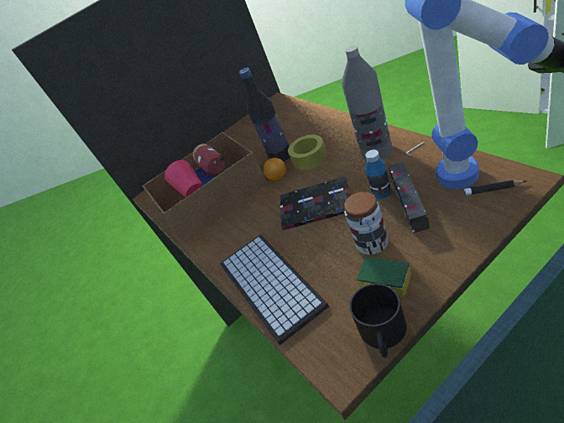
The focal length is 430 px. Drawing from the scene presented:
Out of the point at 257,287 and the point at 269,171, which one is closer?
the point at 257,287

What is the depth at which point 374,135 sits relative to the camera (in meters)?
1.131

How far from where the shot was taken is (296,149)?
1.307m

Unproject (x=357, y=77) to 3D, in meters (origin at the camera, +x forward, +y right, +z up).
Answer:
(1.032, 0.182, 0.320)

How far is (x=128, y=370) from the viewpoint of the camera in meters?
2.043

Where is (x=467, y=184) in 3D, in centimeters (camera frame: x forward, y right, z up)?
(99.9, 42.6, 6.3)

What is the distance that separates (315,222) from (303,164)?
0.756 feet

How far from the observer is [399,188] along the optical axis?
101.5 centimetres

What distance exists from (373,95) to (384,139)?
140mm

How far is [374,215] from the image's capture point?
0.887 meters

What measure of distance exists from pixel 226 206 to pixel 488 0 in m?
1.751

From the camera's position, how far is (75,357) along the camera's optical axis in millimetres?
2218

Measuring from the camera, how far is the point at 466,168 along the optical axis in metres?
0.997

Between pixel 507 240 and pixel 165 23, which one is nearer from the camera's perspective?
pixel 507 240

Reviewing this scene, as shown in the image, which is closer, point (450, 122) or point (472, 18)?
point (472, 18)

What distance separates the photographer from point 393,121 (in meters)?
2.746

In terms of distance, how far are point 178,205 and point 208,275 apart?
212 millimetres
